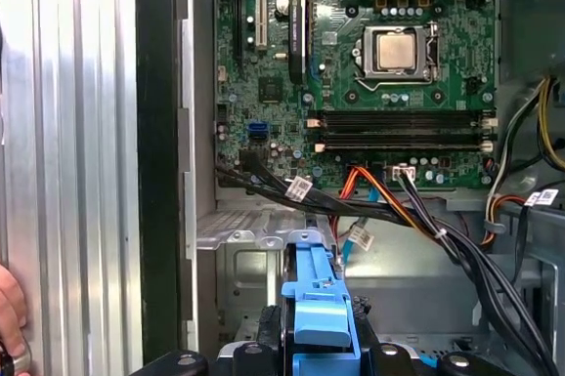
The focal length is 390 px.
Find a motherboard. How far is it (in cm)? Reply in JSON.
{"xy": [356, 60], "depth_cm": 33.9}
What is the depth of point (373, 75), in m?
0.34
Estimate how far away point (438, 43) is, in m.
0.34
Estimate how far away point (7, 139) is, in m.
0.37
